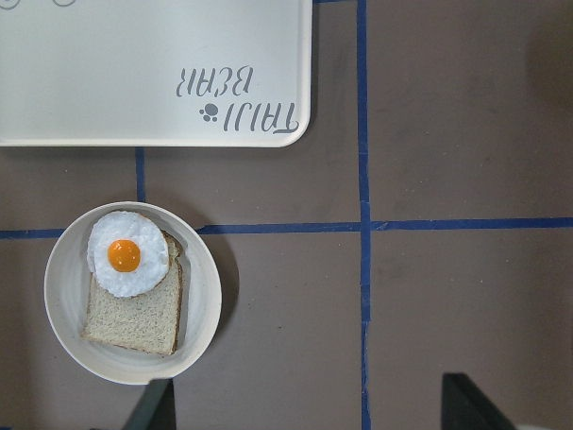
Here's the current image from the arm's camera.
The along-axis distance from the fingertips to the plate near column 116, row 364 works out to 0.312 m.
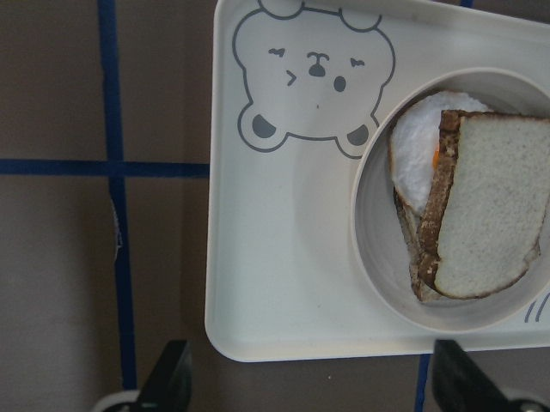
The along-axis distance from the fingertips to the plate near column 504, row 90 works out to 0.131 m.
